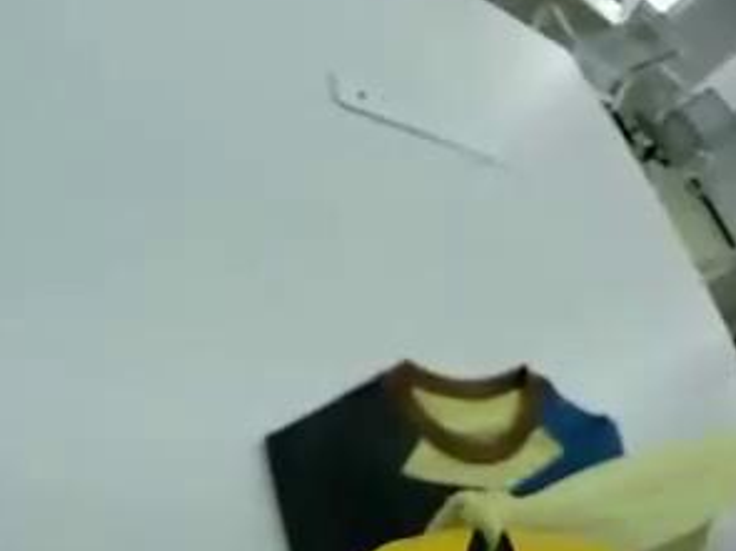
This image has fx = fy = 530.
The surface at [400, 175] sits 49 cm from the camera.
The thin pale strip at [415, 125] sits 56 cm from the camera.
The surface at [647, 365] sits 55 cm from the camera.
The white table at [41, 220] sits 28 cm from the camera.
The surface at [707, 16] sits 338 cm from the camera.
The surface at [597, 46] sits 219 cm from the camera.
